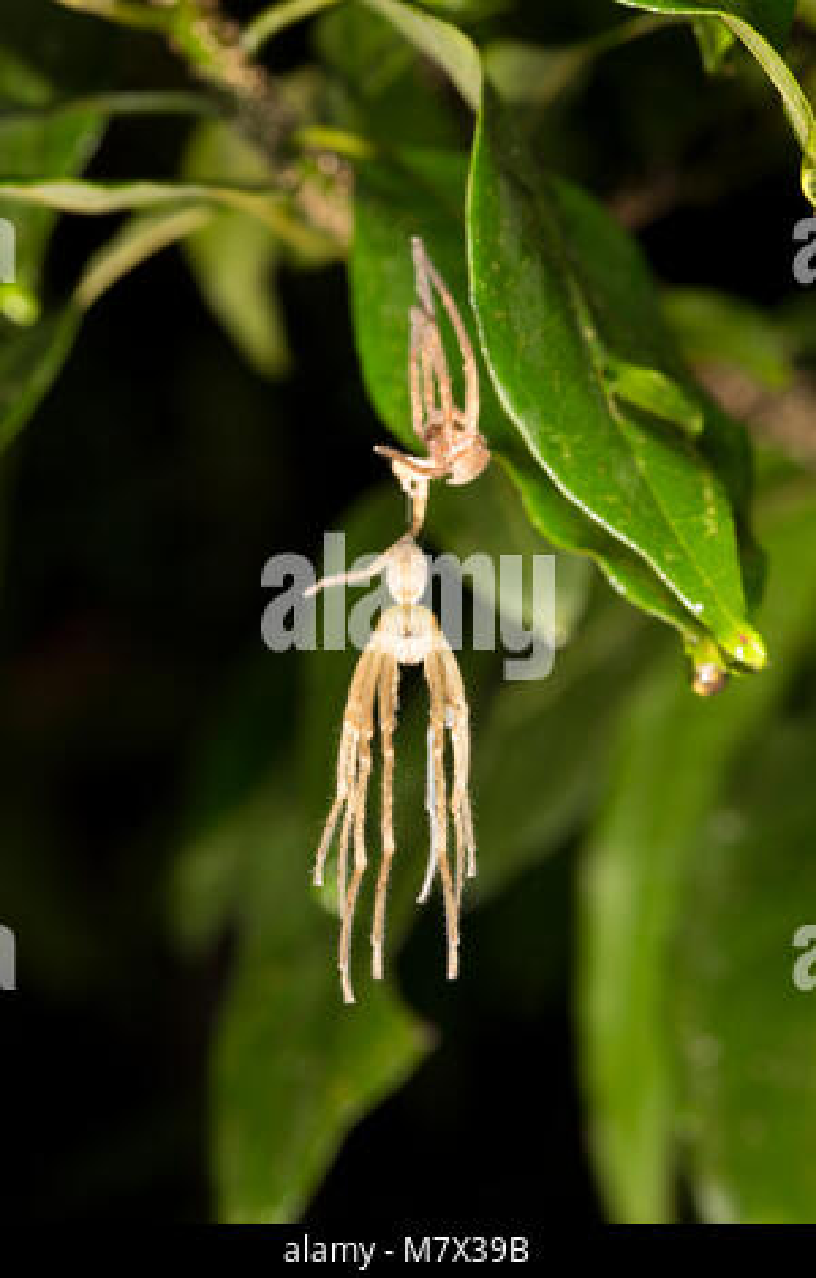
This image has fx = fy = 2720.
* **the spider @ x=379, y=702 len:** 1.8 inches
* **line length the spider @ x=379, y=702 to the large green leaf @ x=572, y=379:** 1.7 inches
